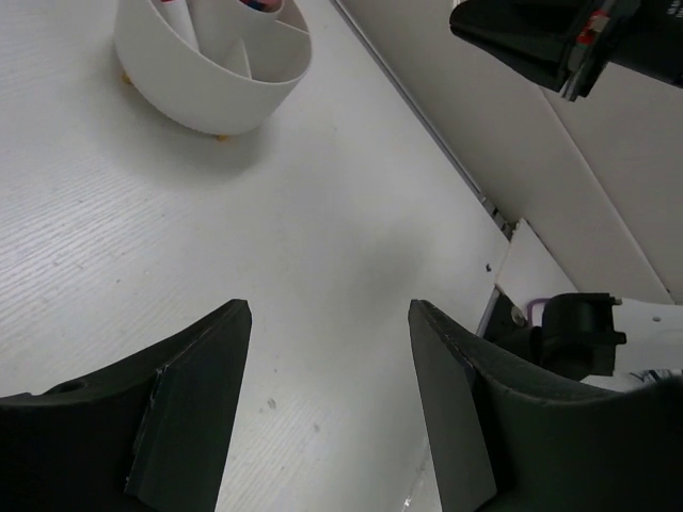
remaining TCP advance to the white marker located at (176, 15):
0.244 meters
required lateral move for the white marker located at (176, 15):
left
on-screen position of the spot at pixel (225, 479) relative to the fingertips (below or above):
below
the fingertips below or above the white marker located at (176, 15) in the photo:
below
